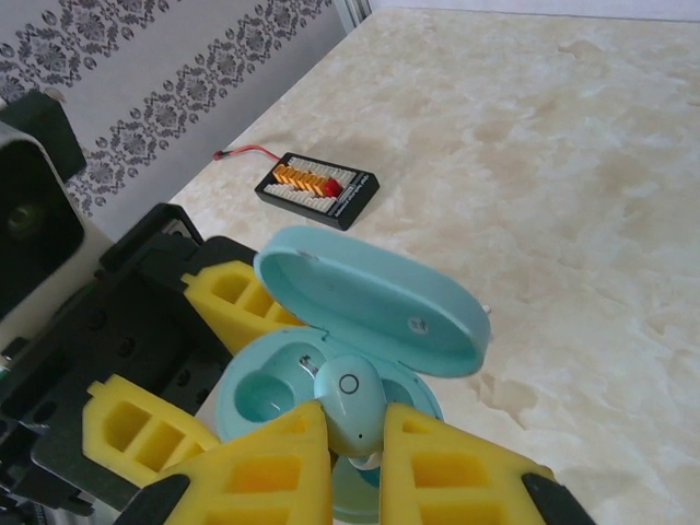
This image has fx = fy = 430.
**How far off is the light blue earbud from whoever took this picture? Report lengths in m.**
Estimated at 0.086 metres.

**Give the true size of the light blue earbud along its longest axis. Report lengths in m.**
around 0.020 metres

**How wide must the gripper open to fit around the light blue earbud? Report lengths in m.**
roughly 0.013 metres

